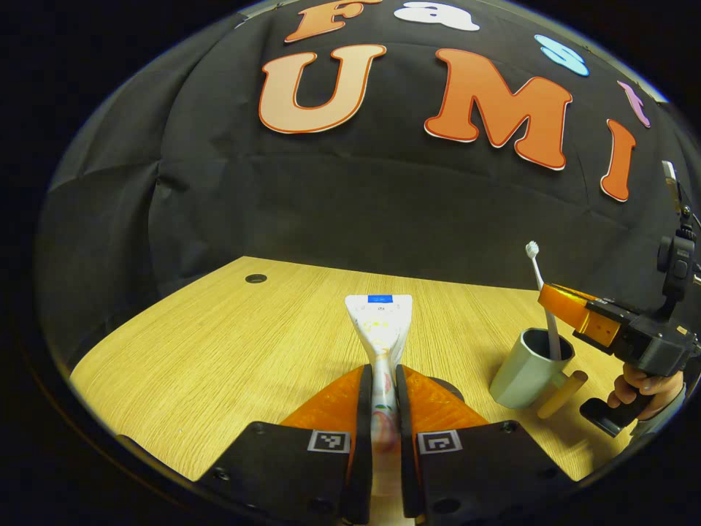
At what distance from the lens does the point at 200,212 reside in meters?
0.578

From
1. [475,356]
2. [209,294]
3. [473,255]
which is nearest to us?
[475,356]

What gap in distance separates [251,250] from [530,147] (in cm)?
86.0

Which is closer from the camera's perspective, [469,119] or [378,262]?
[469,119]

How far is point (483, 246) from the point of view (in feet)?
1.882

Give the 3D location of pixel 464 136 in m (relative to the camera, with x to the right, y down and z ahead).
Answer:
(0.254, -0.343, 0.427)

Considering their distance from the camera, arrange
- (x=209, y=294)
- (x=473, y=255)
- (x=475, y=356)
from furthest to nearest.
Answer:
(x=473, y=255)
(x=209, y=294)
(x=475, y=356)

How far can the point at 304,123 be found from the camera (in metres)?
0.472

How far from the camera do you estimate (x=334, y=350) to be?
13.92 inches

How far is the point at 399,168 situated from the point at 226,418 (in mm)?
626

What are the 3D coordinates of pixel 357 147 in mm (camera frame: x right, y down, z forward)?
(7, -311, 496)

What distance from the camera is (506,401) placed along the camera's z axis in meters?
0.214

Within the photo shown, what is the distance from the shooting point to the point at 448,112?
0.399m

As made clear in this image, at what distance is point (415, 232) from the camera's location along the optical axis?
23.34 inches

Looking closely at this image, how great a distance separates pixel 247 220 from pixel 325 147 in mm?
324

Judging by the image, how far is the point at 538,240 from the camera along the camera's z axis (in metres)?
0.525

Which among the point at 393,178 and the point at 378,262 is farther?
the point at 378,262

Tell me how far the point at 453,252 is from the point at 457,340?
11.88 inches

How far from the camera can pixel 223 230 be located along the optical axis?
637mm

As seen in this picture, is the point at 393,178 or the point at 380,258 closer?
the point at 393,178

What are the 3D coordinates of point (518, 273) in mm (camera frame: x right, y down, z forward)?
(518, 34, 591)

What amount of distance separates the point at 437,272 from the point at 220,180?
2.320 ft

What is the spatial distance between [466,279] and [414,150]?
442 mm
